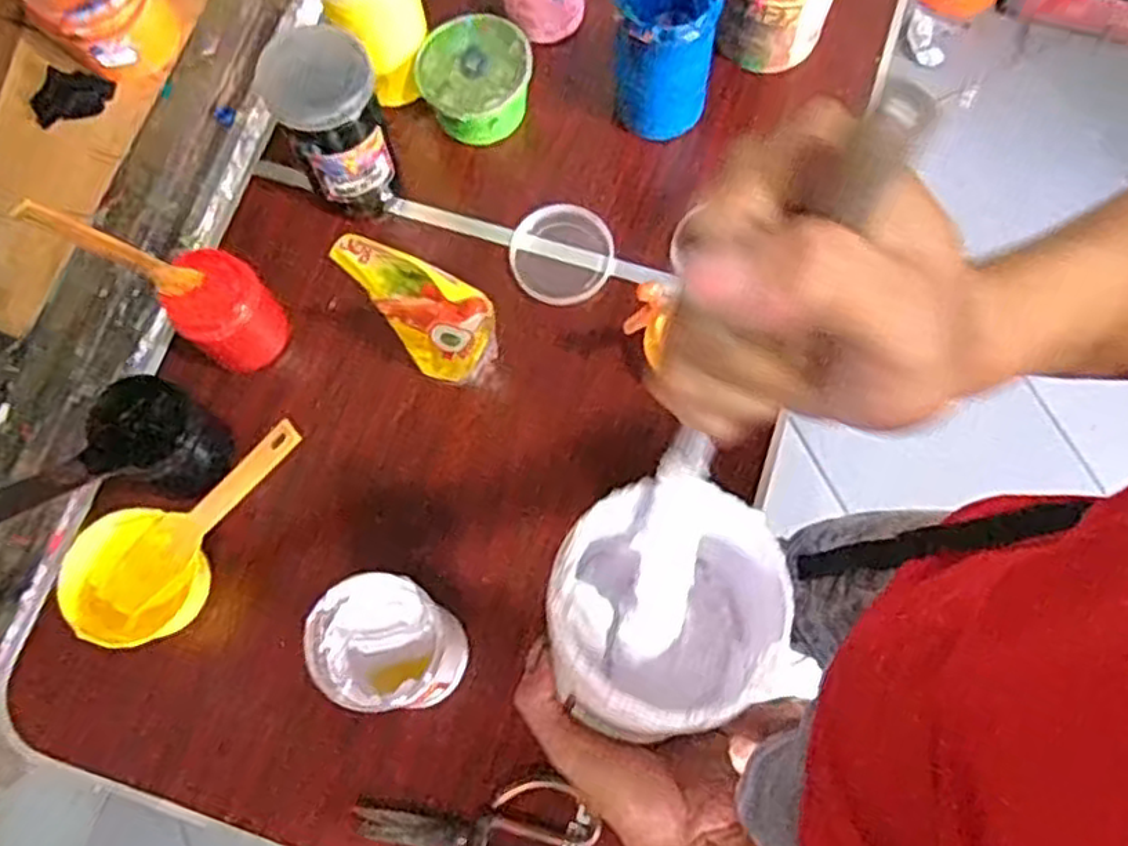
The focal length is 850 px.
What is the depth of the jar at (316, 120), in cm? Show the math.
Edge pixels: (279, 33), (385, 208)
Real size ~ 18.9 cm
Apparent size = sqrt((385 - 279)**2 + (208 - 33)**2) = 205 px
Distance = focal length * real size / apparent size = 850 * 18.9 / 205 = 78.4 cm
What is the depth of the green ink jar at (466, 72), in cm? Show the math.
Edge pixels: (474, 13), (474, 147)
Real size ~ 13.5 cm
Apparent size = 147 - 13 = 134 px
Distance = focal length * real size / apparent size = 850 * 13.5 / 134 = 85.6 cm
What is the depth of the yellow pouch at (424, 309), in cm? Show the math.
Edge pixels: (355, 234), (473, 381)
Real size ~ 16.1 cm
Apparent size = sqrt((473 - 355)**2 + (381 - 234)**2) = 189 px
Distance = focal length * real size / apparent size = 850 * 16.1 / 189 = 72.4 cm
